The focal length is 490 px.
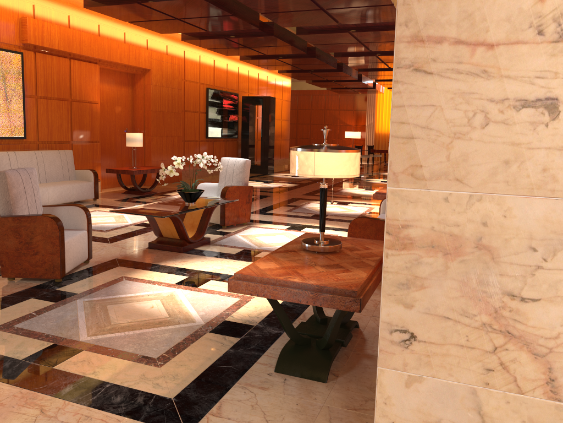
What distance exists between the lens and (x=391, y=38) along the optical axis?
9756mm

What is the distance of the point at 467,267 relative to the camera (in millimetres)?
1478

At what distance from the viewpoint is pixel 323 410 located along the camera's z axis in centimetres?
242

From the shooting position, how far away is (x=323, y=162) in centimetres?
292

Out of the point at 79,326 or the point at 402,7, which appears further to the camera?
the point at 79,326

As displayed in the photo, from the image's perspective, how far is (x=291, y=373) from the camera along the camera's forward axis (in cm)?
276

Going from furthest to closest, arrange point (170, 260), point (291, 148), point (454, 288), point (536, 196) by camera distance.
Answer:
1. point (170, 260)
2. point (291, 148)
3. point (454, 288)
4. point (536, 196)

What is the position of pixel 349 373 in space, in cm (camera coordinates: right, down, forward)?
(39, 104, 280)

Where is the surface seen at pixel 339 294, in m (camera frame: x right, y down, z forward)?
(0.29, 0.51, 2.41)

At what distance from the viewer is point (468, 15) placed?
141 centimetres

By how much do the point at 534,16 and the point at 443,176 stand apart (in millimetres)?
502

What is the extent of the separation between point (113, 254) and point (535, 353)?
15.3 ft

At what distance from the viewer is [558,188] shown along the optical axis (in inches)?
53.9

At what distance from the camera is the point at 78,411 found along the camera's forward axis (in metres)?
2.35

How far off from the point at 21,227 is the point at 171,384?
2382 millimetres

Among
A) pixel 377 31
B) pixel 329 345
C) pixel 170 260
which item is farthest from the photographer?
pixel 377 31

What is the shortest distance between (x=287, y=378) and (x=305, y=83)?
25368 mm

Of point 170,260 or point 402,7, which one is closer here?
point 402,7

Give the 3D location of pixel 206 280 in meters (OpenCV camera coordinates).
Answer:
(-0.69, 0.81, 4.46)

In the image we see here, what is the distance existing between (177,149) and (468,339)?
11.7 m

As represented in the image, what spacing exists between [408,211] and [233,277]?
1353 millimetres

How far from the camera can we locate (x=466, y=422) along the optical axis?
153cm

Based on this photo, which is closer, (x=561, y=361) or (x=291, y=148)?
(x=561, y=361)
